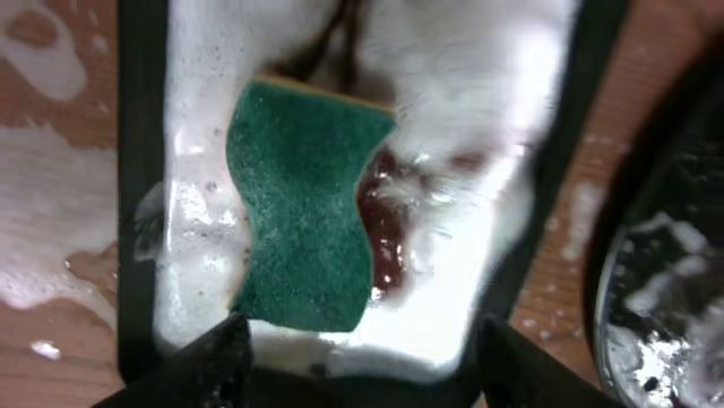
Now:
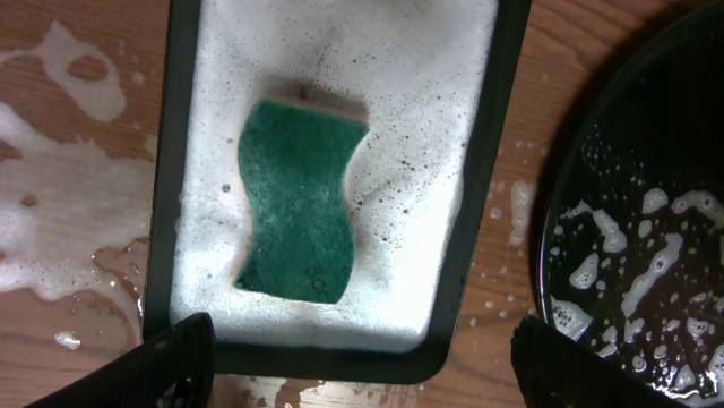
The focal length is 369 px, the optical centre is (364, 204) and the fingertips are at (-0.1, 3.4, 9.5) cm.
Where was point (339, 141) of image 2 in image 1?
[358, 138]
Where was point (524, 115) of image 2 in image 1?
[604, 101]
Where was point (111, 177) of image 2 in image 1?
[77, 170]
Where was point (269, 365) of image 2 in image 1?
[271, 395]
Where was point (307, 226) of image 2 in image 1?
[316, 247]
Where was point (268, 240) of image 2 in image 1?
[269, 260]
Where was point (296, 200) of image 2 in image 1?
[301, 214]
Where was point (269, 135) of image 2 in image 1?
[265, 131]
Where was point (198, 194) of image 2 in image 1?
[180, 196]
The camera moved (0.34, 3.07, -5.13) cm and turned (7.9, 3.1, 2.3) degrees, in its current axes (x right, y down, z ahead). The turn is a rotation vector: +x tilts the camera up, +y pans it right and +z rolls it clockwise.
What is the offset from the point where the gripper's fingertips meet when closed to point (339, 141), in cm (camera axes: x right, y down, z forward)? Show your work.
Match in image 1: (358, 138)
Lens distortion: small
Without the rotation = (358, 138) rotated by (-7.9, -3.1, -2.3) degrees = (337, 190)
Parallax in y = 190 - 141 = 49 px
Pixels from centre = 190 - 204 = -14 px
Depth = (focal length * move down - pixels from centre * move ahead) / parallax = (369 * 3.07 - (-14) * (-5.13)) / 49 = (1132.83 - 71.82) / 49 = 1061.01 / 49 = 21.7 cm
Right of the camera = (x - centre x) * depth / focal length = (339 - 364) * 21.7 / 369 = -1.5 cm
Down from the camera = (y - centre y) * depth / focal length = (141 - 204) * 21.7 / 369 = -3.7 cm
Offset = (right, down, depth) - fingertips = (-1.5, -3.7, 21.7) - (-0.1, 3.4, 9.5) = (-1.4, -7.1, 12.2) cm
Would the fingertips close on that exact spot? no
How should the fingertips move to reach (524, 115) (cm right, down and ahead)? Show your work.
Match in image 1: (604, 101)
Lens distortion: small
Without the rotation = (604, 101) rotated by (-7.9, -3.1, -2.3) degrees = (567, 148)
Parallax in x = 567 - 524 = 43 px
Pixels from centre = 567 - 364 = 203 px
Depth = (focal length * move right - pixels from centre * move ahead) / parallax = (369 * 0.34 - 203 * (-5.13)) / 43 = (125.46 - (-1041.39)) / 43 = 1166.85 / 43 = 27.1 cm
Right of the camera = (x - centre x) * depth / focal length = (524 - 364) * 27.1 / 369 = 11.8 cm
Down from the camera = (y - centre y) * depth / focal length = (115 - 204) * 27.1 / 369 = -6.5 cm
Offset = (right, down, depth) - fingertips = (11.8, -6.5, 27.1) - (-0.1, 3.4, 9.5) = (11.9, -9.9, 17.6) cm
Would the fingertips close on that exact spot? no
